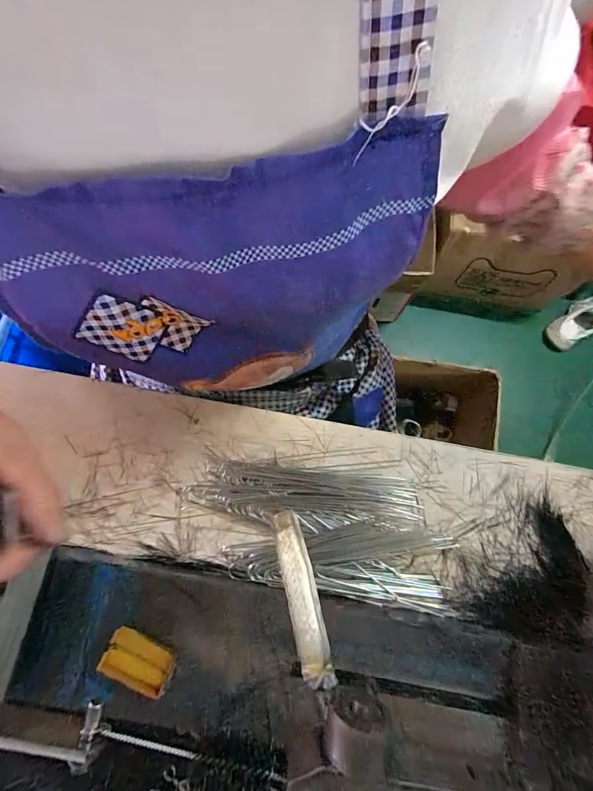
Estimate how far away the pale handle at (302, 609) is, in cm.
21.5
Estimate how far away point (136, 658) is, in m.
0.27
